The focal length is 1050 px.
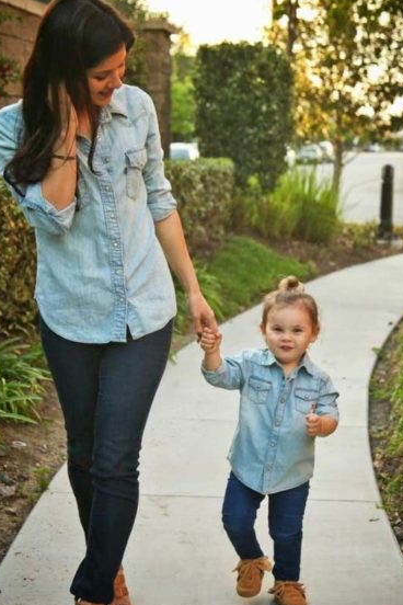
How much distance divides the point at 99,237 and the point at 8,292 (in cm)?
337

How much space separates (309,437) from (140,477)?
160cm

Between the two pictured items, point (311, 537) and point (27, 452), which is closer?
point (311, 537)

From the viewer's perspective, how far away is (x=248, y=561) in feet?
11.6

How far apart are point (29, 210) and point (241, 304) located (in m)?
6.66

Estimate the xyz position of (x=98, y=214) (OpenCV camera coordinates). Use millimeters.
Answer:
(-291, -248, 2956)

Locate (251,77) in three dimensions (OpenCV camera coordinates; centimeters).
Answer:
(63, -285, 1338)

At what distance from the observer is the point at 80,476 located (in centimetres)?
320

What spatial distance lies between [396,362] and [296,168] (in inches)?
276

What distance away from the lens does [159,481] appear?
189 inches

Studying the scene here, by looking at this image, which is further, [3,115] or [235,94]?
[235,94]

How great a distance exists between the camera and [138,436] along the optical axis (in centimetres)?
303

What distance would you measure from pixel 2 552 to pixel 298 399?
143cm

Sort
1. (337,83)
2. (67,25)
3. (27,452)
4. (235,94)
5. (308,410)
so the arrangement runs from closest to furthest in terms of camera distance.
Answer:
(67,25)
(308,410)
(27,452)
(235,94)
(337,83)

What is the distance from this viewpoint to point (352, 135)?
18.0 metres

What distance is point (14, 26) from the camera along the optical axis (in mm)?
9513

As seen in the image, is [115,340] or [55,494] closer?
[115,340]

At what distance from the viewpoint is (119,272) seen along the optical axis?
2982mm

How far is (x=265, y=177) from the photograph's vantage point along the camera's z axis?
44.6ft

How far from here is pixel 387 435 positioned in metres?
5.64

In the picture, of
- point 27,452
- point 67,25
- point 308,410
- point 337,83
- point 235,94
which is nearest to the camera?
point 67,25

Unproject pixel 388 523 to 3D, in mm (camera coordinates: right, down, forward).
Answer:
(772, 912, 4325)

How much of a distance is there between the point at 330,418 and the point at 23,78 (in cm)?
141
